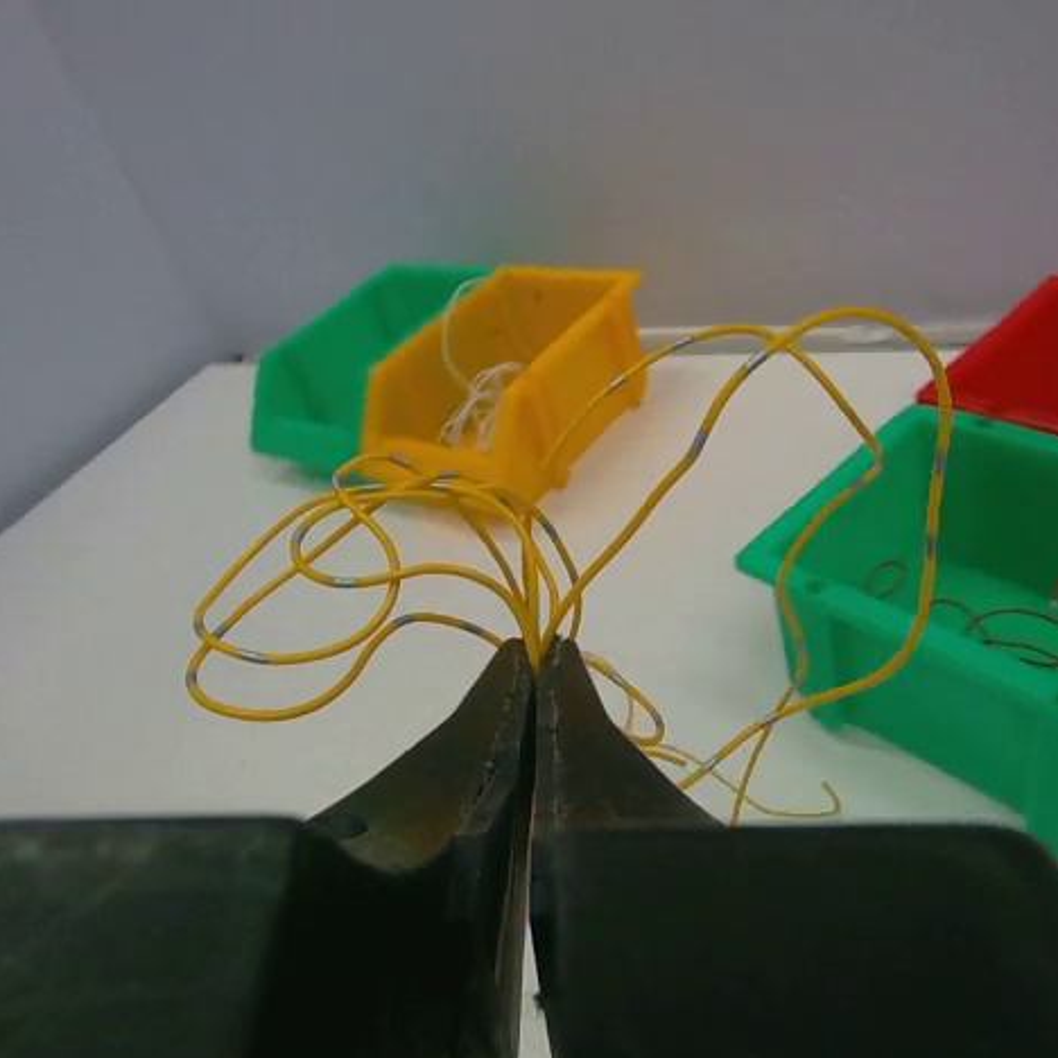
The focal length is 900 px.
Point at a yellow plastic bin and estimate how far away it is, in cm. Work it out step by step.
Position in the image: (534, 306)
Opposite edges: (372, 376), (645, 389)
Size in pixels = sqrt((645 - 372)^2 + (389 - 376)^2) = 273 px
True size ≈ 17.5 cm
Depth = focal length * true size / size in pixels = 900 * 17.5 / 273 = 57.7 cm
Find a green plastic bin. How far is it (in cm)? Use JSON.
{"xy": [383, 306], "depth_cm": 68.3}
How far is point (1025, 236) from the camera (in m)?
0.524
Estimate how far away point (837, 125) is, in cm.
52.7
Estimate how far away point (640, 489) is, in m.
0.520
